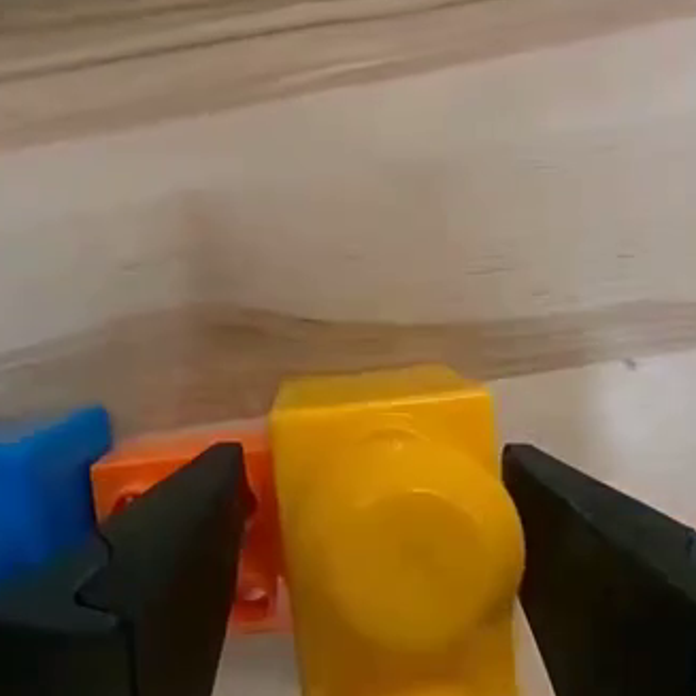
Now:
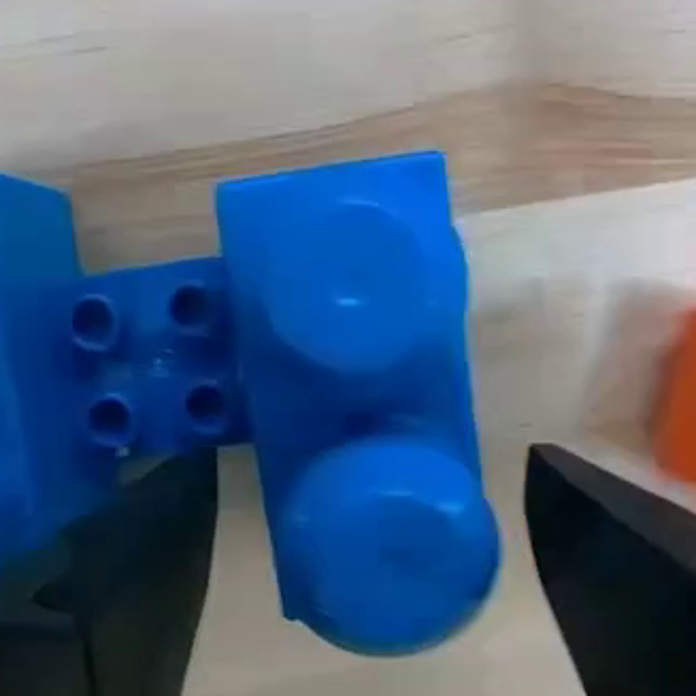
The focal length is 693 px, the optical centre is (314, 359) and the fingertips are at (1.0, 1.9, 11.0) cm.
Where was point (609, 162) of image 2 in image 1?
[298, 381]
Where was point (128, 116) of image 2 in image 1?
out of view
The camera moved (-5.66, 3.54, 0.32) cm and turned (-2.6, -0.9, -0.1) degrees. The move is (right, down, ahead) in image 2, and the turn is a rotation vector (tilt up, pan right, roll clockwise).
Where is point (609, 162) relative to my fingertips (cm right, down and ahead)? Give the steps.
Match in image 1: (298, 381)
Lens distortion: small
With the camera's turn undone = (298, 381) rotated by (2.6, 0.9, 0.1) degrees = (309, 350)
Parallax in x = 309 − 609 = -300 px
Pixels from centre = 309 − 314 = -5 px
Depth = (focal length × move right − pixels from centre × move ahead) / parallax = (693 × (-5.66) − (-5) × 0.32) / (-300) = (-3922.38 − (-1.6)) / (-300) = -3920.78 / (-300) = 13.1 cm
Right of the camera = (x − centre x) × depth / focal length = (609 − 314) × 13.1 / 693 = 5.6 cm
Down from the camera = (y − centre y) × depth / focal length = (162 − 359) × 13.1 / 693 = -3.7 cm
Offset = (right, down, depth) − fingertips = (5.6, -3.7, 13.1) − (1.0, 1.9, 11.0) = (4.6, -5.6, 2.1) cm
If I closed now, would that point be between the fingertips? no
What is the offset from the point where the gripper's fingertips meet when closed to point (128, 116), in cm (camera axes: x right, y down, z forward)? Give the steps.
Match in image 1: out of view, so can't triangulate
Estimated depth ≈ 12.8 cm
Right of the camera = (x − centre x) × depth / focal length = (128 − 314) × 12.8 / 693 = -3.4 cm
Down from the camera = (y − centre y) × depth / focal length = (116 − 359) × 12.8 / 693 = -4.5 cm
Offset = (right, down, depth) − fingertips = (-3.4, -4.5, 12.8) − (1.0, 1.9, 11.0) = (-4.4, -6.4, 1.8) cm
If I closed now, would that point be between the fingertips? no
